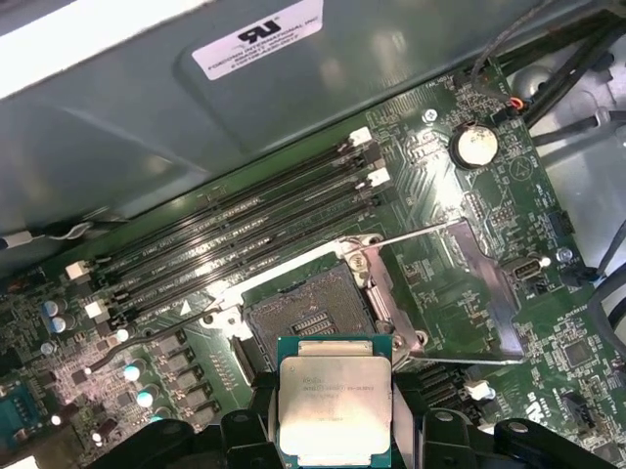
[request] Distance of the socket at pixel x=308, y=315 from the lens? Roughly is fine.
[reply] about 20 centimetres
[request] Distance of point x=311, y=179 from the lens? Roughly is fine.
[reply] about 20 centimetres
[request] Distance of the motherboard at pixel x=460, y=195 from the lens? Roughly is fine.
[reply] about 20 centimetres
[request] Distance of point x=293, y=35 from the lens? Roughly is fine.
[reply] about 9 centimetres
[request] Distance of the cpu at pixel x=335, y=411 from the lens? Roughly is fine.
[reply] about 14 centimetres
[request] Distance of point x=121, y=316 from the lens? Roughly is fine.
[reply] about 19 centimetres
